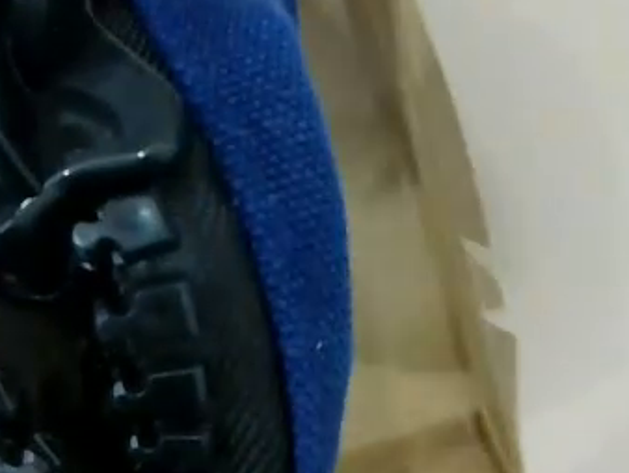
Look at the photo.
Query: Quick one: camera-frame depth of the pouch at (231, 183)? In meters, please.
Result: About 0.059 meters from the camera.
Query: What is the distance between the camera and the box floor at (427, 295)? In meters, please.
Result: About 0.282 meters.
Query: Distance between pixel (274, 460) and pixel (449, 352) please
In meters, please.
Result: Around 0.236 meters.
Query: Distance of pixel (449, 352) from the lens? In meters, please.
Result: Its depth is about 0.293 meters.
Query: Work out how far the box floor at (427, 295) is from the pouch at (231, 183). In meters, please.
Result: Just about 0.231 meters.
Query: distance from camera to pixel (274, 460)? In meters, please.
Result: 0.068 meters from the camera.
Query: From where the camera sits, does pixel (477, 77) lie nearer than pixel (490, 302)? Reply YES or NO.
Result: NO
